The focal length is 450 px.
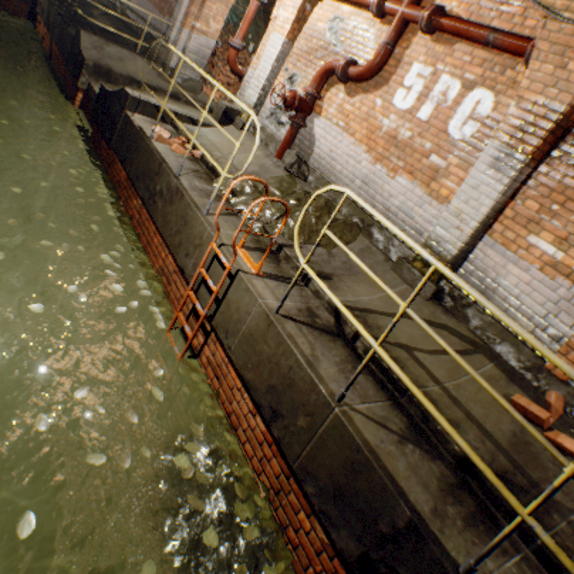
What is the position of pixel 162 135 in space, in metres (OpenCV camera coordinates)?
(-1.94, -2.36, 6.72)

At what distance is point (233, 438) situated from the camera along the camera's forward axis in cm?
447

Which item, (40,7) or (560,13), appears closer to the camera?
(560,13)

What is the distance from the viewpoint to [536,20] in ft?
15.8

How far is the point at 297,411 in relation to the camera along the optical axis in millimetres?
3819

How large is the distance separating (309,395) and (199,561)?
231 centimetres

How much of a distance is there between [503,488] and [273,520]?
6.55 feet

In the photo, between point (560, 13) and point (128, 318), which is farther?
point (128, 318)

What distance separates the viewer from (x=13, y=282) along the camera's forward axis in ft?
31.3

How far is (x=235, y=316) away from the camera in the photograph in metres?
4.54

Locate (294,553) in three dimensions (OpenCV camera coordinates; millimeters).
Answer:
(44, 2048, 3824)

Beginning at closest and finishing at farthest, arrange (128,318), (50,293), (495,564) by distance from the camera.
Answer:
(495,564), (128,318), (50,293)

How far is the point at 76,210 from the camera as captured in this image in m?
8.89

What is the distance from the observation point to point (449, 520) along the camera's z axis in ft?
10.4

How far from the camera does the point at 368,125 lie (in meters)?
6.43

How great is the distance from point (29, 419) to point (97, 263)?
2688mm

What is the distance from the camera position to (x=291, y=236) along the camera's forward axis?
567 centimetres

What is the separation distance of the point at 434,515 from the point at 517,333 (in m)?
1.33

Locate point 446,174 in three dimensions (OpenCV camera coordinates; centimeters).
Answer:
(193, -140, 551)

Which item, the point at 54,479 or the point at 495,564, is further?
the point at 54,479

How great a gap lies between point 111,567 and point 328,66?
7559 mm

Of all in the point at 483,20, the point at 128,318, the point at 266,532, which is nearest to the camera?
the point at 266,532

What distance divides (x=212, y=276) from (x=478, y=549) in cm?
320
